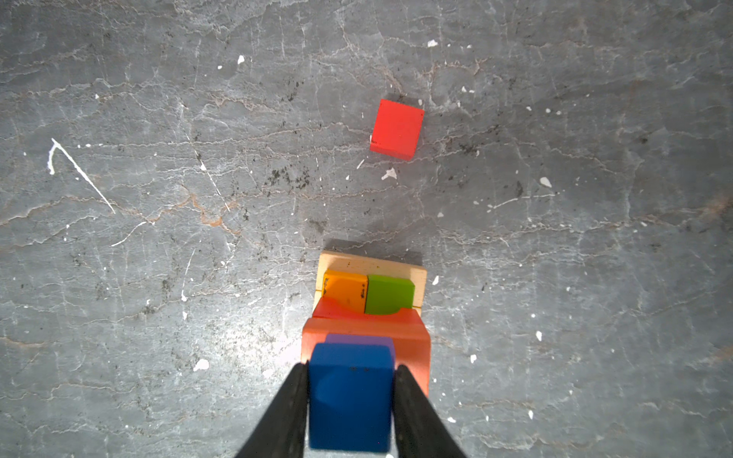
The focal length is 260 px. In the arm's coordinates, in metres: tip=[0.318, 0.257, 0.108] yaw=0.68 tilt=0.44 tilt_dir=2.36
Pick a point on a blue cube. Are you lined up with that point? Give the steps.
Blue cube: at (349, 371)
Where the gripper would land: (347, 376)
Offset right in the picture ≈ 0.001 m
Offset up in the picture ≈ 0.006 m
Picture right, in the arm's axes = (cos(yaw), sin(yaw)) = (cos(0.68), sin(0.68)) = (0.778, 0.629)
Picture up, in the arm's axes = (-sin(yaw), cos(yaw)) = (-0.629, 0.778)
Move = offset right × picture right + offset up × picture up = 0.001 × (0.778, 0.629) + 0.006 × (-0.629, 0.778) = (-0.003, 0.005) m
Target = tip + move = (0.318, 0.257) + (-0.003, 0.005) = (0.315, 0.262) m
Length of the move = √((-0.003)² + 0.005²) = 0.006 m
Lined up (within 0.02 m)? 0.006 < 0.02, so yes
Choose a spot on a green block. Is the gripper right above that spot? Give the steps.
Green block: at (390, 293)
Where the gripper would land: (347, 376)
Offset right in the picture ≈ 0.023 m
Offset up in the picture ≈ 0.011 m
Picture right, in the arm's axes = (cos(yaw), sin(yaw)) = (cos(0.68), sin(0.68)) = (0.778, 0.629)
Picture up, in the arm's axes = (-sin(yaw), cos(yaw)) = (-0.629, 0.778)
Move = offset right × picture right + offset up × picture up = 0.023 × (0.778, 0.629) + 0.011 × (-0.629, 0.778) = (0.011, 0.023) m
Target = tip + move = (0.318, 0.257) + (0.011, 0.023) = (0.329, 0.280) m
Length of the move = √(0.011² + 0.023²) = 0.025 m
Lined up (within 0.02 m)? 0.025 ≥ 0.02, so no
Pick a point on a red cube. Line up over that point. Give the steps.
Red cube: at (398, 124)
Where the gripper would land: (347, 376)
Offset right in the picture ≈ 0.029 m
Offset up in the picture ≈ 0.113 m
Picture right, in the arm's axes = (cos(yaw), sin(yaw)) = (cos(0.68), sin(0.68)) = (0.778, 0.629)
Picture up, in the arm's axes = (-sin(yaw), cos(yaw)) = (-0.629, 0.778)
Move = offset right × picture right + offset up × picture up = 0.029 × (0.778, 0.629) + 0.113 × (-0.629, 0.778) = (-0.049, 0.106) m
Target = tip + move = (0.318, 0.257) + (-0.049, 0.106) = (0.269, 0.363) m
Length of the move = √((-0.049)² + 0.106²) = 0.117 m
Lined up to begin with (within 0.02 m)? 0.117 ≥ 0.02, so no
